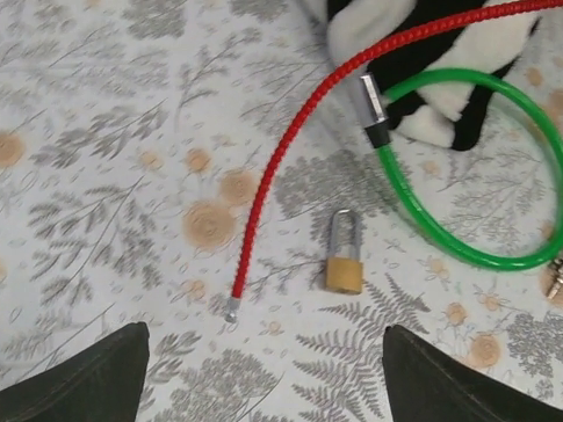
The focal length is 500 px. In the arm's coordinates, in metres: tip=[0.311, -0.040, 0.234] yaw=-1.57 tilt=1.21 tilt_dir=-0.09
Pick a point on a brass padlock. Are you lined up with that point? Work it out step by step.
Brass padlock: pixel (345, 264)
Spot straight below the gripper: (194, 392)
Error right in the image ≈ 0.113 m
Error up in the image ≈ 0.101 m
Image right, in the arm's axes = (cos(yaw), sin(yaw)) = (cos(-1.57), sin(-1.57)) = (0.001, -1.000)
Image up, in the arm's axes = (-sin(yaw), cos(yaw)) = (1.000, 0.001)
Move = error right × image right + error up × image up = 0.113 × (0.001, -1.000) + 0.101 × (1.000, 0.001) = (0.101, -0.113) m
Target = tip + move = (0.311, -0.040) + (0.101, -0.113) = (0.412, -0.153) m
Length of the move = √(0.101² + (-0.113)²) = 0.152 m
Lined up (within 0.02 m)? 0.152 ≥ 0.02, so no
